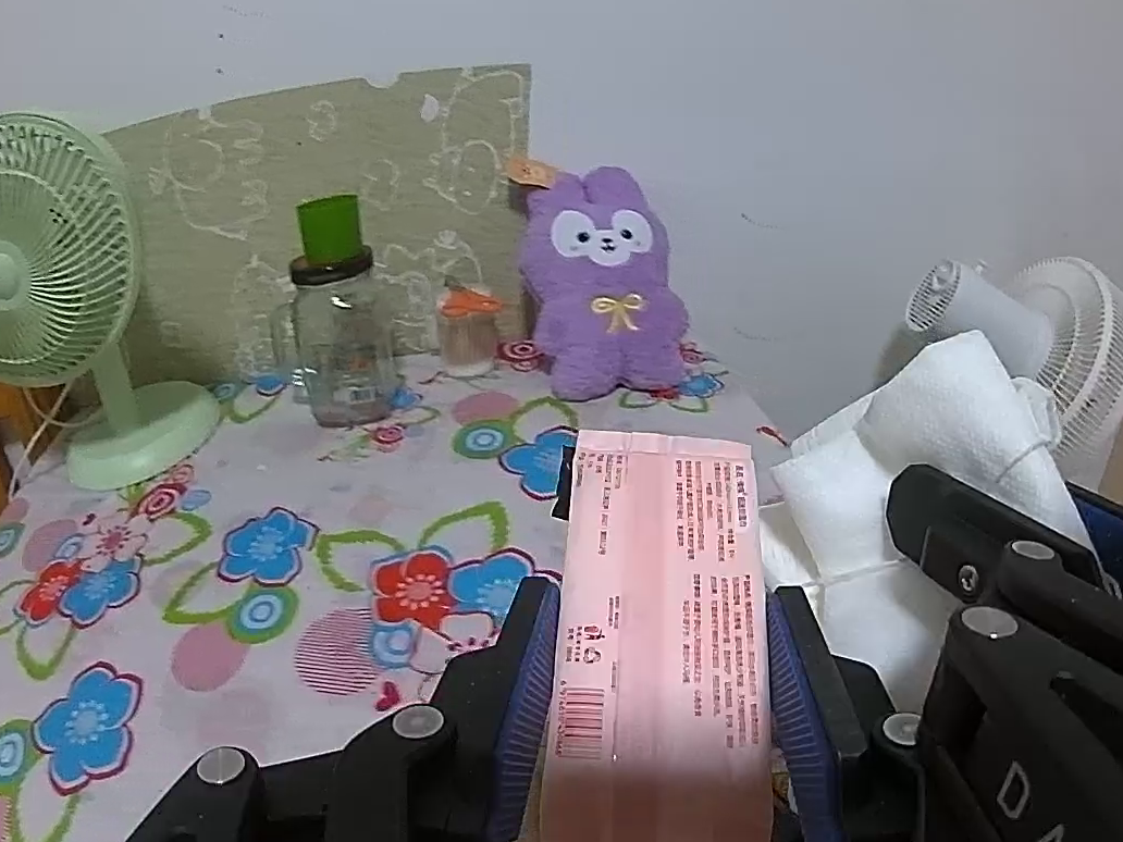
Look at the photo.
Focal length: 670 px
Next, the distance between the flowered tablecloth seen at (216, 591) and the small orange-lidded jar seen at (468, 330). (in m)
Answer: around 0.319 m
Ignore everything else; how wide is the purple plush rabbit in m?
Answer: around 0.122 m
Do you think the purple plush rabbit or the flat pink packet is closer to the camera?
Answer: the flat pink packet
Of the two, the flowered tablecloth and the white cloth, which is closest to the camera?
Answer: the white cloth
